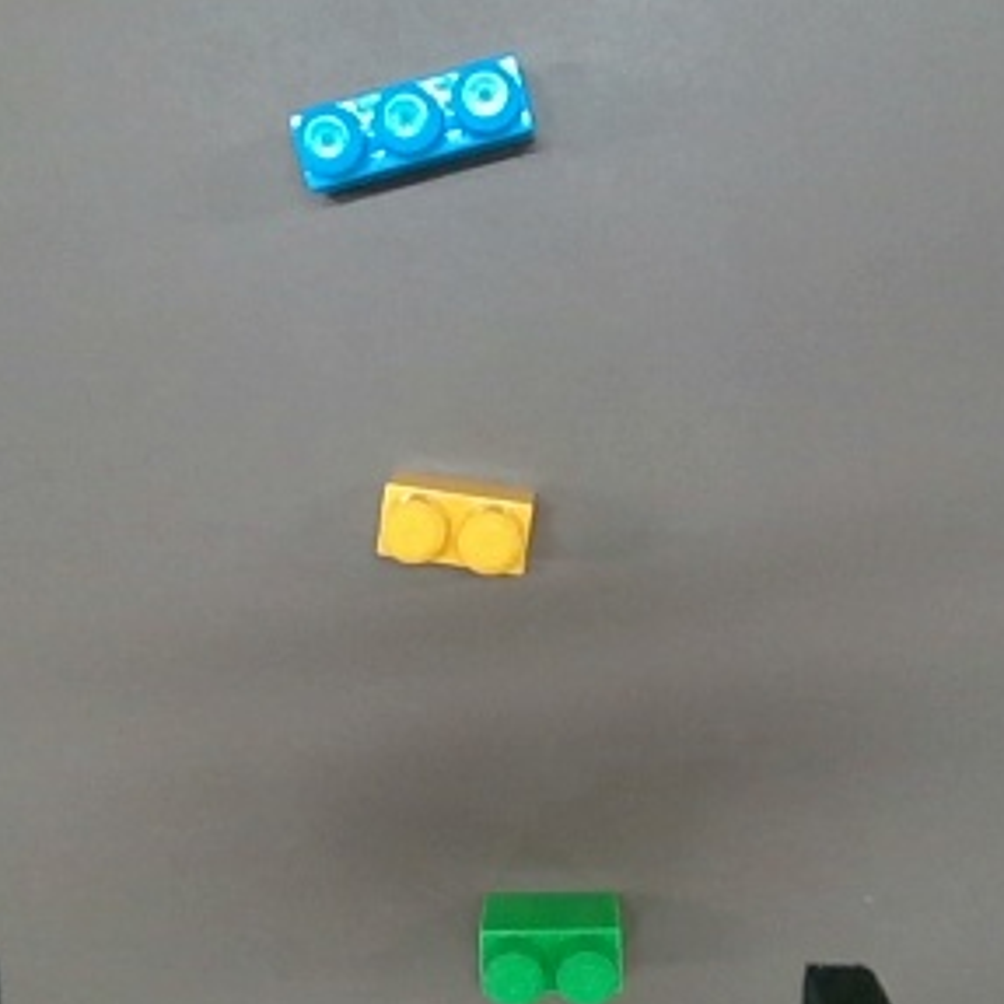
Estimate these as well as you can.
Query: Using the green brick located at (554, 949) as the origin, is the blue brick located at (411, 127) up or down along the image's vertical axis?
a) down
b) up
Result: b)
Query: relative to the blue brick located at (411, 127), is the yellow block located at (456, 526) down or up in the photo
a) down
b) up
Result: a)
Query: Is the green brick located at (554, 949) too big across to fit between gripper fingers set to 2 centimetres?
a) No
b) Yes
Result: b)
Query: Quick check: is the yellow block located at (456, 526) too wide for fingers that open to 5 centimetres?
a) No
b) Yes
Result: a)
